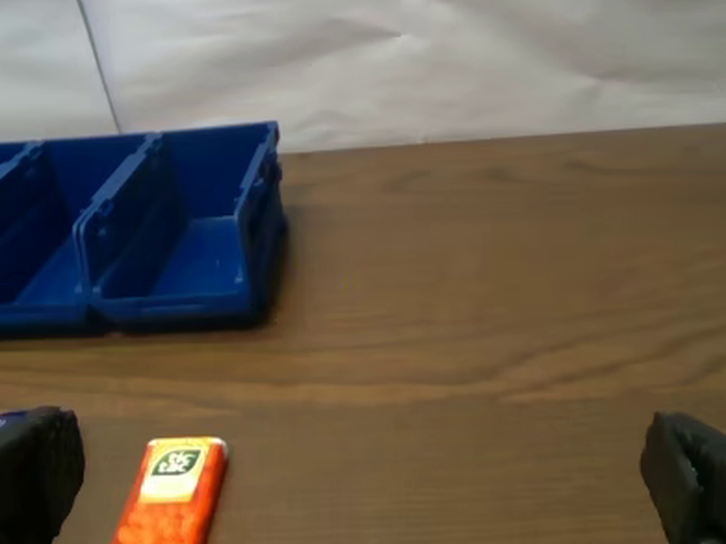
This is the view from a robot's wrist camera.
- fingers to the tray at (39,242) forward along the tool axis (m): 0.326
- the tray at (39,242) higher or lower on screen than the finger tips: higher
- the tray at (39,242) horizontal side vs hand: left
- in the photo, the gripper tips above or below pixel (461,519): above
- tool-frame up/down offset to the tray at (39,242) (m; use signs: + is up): -0.156
